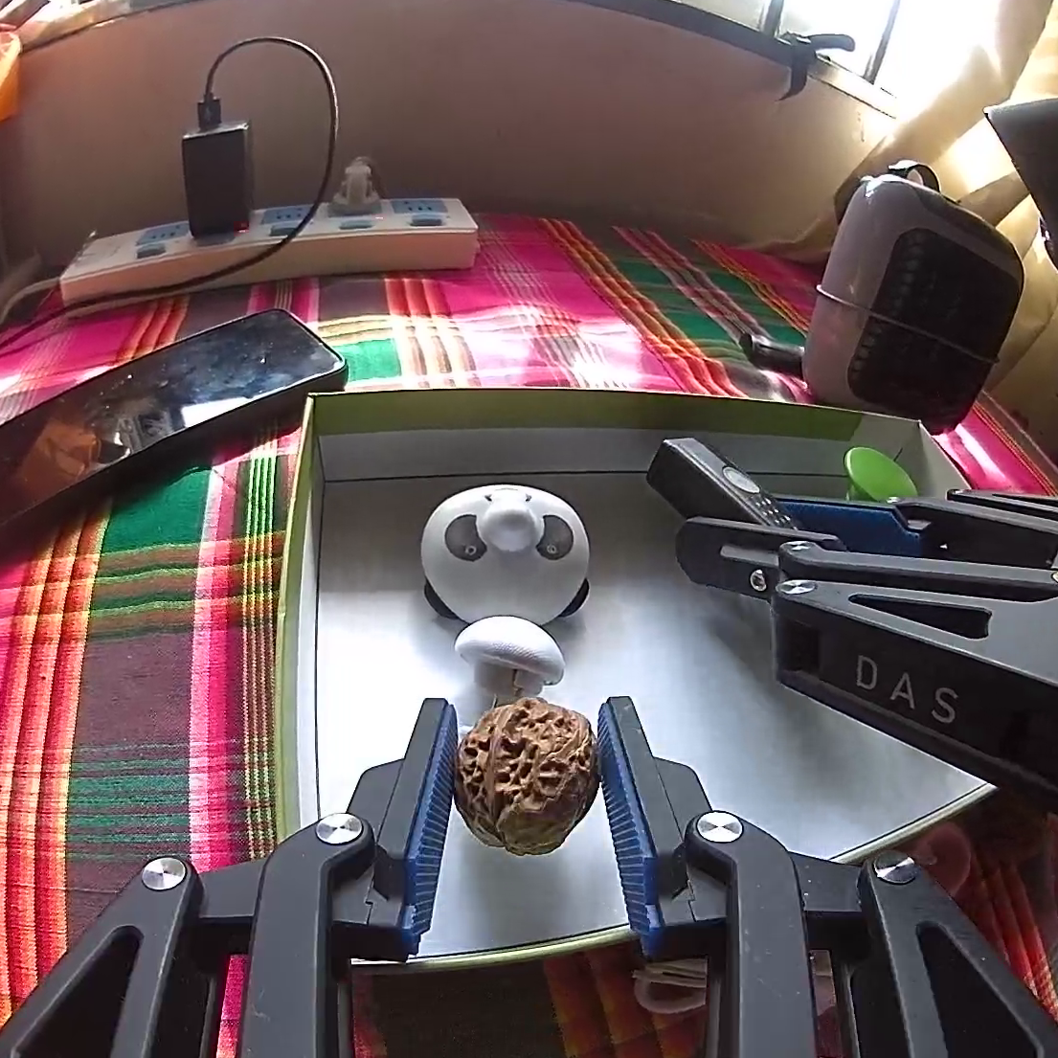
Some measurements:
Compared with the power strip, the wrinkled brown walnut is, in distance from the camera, closer.
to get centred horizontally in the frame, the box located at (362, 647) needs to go right.
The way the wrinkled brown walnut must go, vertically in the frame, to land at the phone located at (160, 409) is up.
